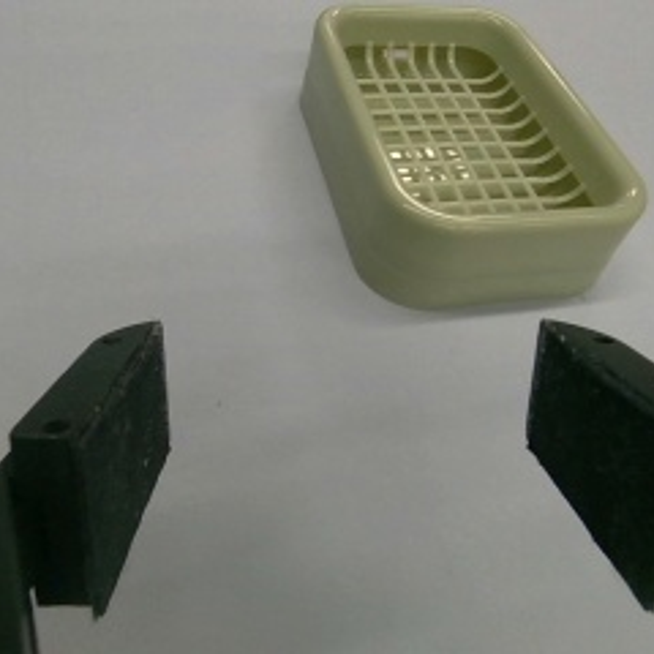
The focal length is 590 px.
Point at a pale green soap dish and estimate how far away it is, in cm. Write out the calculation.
Pixel: (486, 189)
Endpoints: (323, 164), (608, 136)
Size in the image = sqrt((608 - 323)^2 + (164 - 136)^2) = 286 px
Real size: about 9.3 cm
Distance = focal length * real size / size in the image = 590 * 9.3 / 286 = 19.2 cm
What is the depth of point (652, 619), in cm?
13.6
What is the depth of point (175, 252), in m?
0.186
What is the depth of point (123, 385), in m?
0.081
